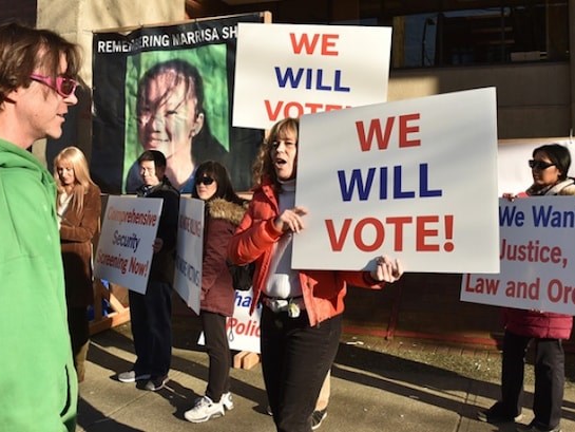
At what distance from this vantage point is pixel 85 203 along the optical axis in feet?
14.6

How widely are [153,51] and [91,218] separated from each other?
3126mm

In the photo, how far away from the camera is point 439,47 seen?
392 inches

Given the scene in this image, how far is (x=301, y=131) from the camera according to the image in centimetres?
276

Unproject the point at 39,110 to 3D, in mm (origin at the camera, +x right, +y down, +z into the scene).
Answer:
(-623, -265, 1428)

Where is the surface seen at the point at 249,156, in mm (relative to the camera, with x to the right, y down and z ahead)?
(-434, -672, 6552)

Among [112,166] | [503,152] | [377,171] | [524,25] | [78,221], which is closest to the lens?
[377,171]

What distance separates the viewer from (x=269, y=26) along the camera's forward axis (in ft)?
12.9

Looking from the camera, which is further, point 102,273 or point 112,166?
point 112,166

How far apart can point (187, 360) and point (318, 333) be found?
3.11 meters

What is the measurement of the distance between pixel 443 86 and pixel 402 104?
7.49 meters

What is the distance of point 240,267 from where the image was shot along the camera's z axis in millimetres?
3477

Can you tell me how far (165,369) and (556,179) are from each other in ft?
10.8

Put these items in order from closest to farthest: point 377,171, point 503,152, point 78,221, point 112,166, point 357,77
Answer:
1. point 377,171
2. point 357,77
3. point 78,221
4. point 503,152
5. point 112,166

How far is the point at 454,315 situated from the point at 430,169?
13.8 feet

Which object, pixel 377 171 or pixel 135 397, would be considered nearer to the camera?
pixel 377 171

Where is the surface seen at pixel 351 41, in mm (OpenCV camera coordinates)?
(411, -1114, 3706)

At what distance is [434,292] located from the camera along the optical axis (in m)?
6.86

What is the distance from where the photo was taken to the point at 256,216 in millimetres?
2848

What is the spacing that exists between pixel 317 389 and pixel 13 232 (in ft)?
5.87

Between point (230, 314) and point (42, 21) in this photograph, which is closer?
point (230, 314)

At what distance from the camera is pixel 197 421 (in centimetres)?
404

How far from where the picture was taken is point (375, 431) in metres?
4.01
